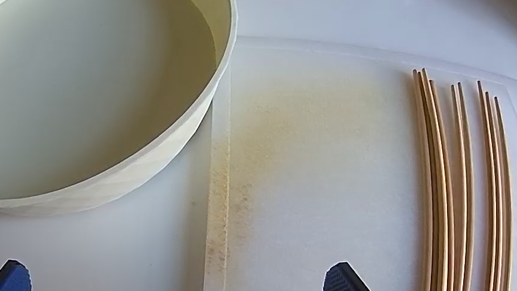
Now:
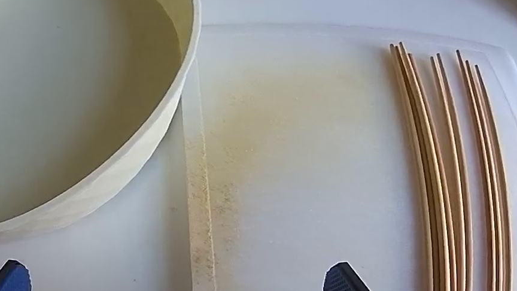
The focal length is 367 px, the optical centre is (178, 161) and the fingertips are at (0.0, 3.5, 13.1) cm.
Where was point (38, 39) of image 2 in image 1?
[83, 34]
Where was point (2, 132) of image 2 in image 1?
[41, 116]
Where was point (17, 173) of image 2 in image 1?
[52, 154]
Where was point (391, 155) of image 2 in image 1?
[403, 174]
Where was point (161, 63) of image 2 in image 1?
[196, 67]
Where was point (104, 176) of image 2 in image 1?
[134, 165]
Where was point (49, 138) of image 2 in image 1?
[85, 125]
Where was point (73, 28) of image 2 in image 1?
[117, 27]
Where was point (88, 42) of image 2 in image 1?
[130, 41]
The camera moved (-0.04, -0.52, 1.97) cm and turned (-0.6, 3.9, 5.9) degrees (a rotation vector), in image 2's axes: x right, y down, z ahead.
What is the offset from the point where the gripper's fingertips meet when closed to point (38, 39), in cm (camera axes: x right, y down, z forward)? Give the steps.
Same point in image 1: (83, 34)
Lens distortion: too large to triangulate
Depth by eye ≈ 27.8 cm
Right of the camera ≈ -11.6 cm
Down from the camera ≈ -10.1 cm
Offset = (right, down, depth) − fingertips = (-11.6, -10.1, 27.8) − (0.0, 3.5, 13.1) = (-11.6, -13.6, 14.7) cm
Is that point where the fingertips would close? no
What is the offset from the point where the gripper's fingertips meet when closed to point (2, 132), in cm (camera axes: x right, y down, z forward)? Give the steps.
Same point in image 1: (41, 116)
Lens distortion: too large to triangulate
Depth by eye ≈ 24.6 cm
Right of the camera ≈ -12.8 cm
Down from the camera ≈ -2.1 cm
Offset = (right, down, depth) − fingertips = (-12.8, -2.1, 24.6) − (0.0, 3.5, 13.1) = (-12.8, -5.6, 11.5) cm
Is that point where the fingertips would close? no
